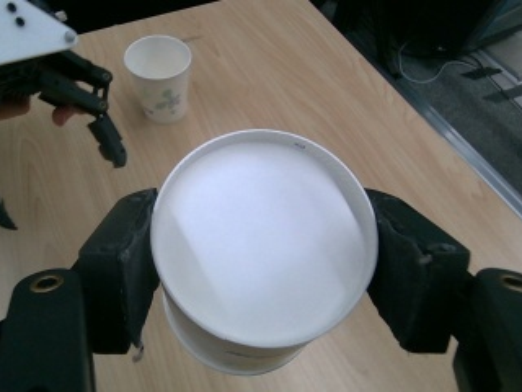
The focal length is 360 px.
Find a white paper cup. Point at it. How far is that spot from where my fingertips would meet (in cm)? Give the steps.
Where the fingertips would meet: pixel (255, 216), depth ≈ 11.2 cm
White paper cup: pixel (157, 59), depth ≈ 42.1 cm
Forward = object depth − fingertip depth = 42.1 − 11.2 = 30.9 cm
Right of the fingertips ≈ -9.2 cm
Down from the fingertips ≈ -16.8 cm
Straight-line distance = √(forward² + right² + down²) = √(30.9² + (-9.2)² + (-16.8)²) = 36.4 cm
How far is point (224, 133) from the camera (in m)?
0.43
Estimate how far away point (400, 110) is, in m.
0.47
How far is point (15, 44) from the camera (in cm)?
19.4
